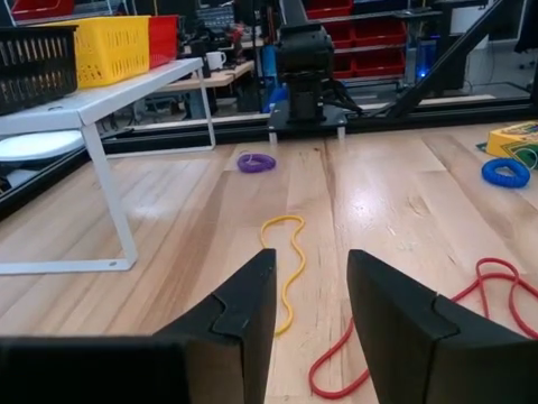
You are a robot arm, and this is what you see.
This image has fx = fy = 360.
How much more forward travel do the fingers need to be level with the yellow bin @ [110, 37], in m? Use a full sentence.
Along the tool axis, the yellow bin @ [110, 37] sits beyond the tool tip by 0.268 metres.

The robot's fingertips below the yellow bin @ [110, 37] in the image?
Yes.

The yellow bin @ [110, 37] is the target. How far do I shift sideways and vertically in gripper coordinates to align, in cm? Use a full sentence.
To line the gripper up with the yellow bin @ [110, 37] in its own frame, it should move 16.9 centimetres left and 8.7 centimetres up.

